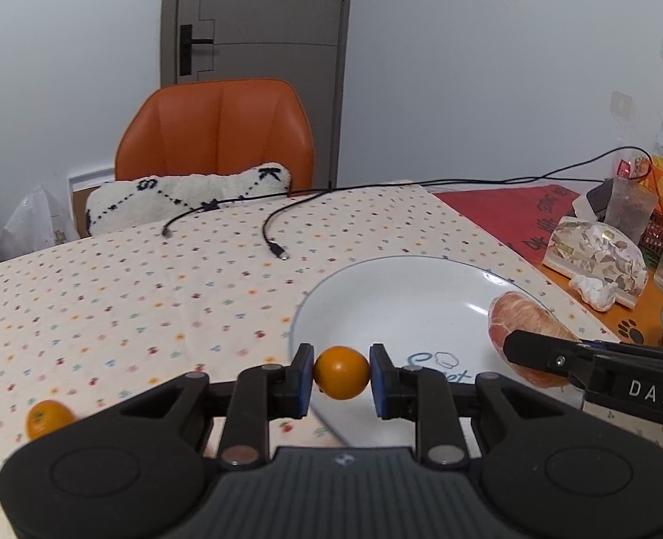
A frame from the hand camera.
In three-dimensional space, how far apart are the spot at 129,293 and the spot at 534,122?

980 millimeters

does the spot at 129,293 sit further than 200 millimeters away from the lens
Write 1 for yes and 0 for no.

1

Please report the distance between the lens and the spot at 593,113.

607 millimeters

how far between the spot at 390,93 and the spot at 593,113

877 millimeters

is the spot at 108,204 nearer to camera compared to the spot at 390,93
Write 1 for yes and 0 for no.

1

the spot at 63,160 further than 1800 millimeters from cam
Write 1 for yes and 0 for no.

0

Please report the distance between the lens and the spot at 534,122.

778 millimeters

